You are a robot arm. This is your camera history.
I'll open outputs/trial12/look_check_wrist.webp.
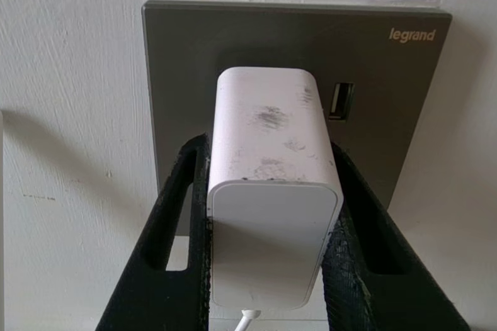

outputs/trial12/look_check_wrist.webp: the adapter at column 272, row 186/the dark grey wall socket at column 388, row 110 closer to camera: The adapter.
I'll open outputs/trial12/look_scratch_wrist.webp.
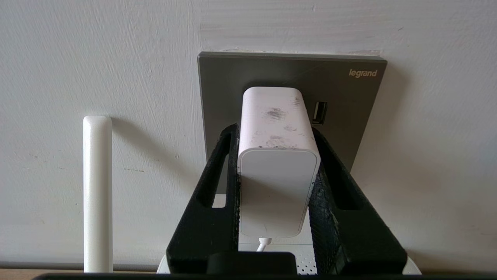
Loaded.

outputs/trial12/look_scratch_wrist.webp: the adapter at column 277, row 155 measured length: 2.8 in.
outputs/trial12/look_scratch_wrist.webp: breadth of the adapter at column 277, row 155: 1.2 in.
